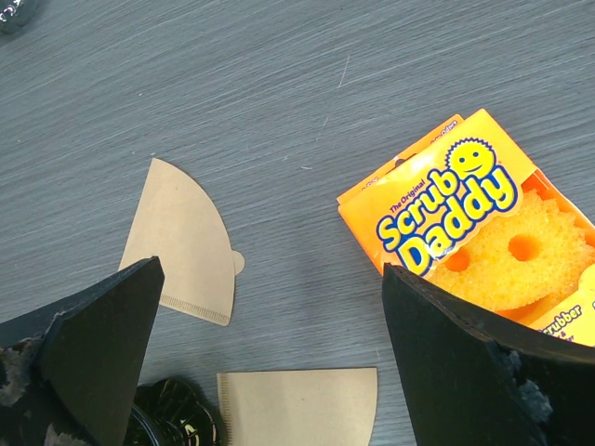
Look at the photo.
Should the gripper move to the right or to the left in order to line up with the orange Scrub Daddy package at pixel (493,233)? right
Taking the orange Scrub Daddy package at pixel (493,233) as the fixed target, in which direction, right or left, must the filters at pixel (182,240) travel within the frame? right
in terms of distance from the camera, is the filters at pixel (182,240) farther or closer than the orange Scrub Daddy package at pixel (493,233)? farther
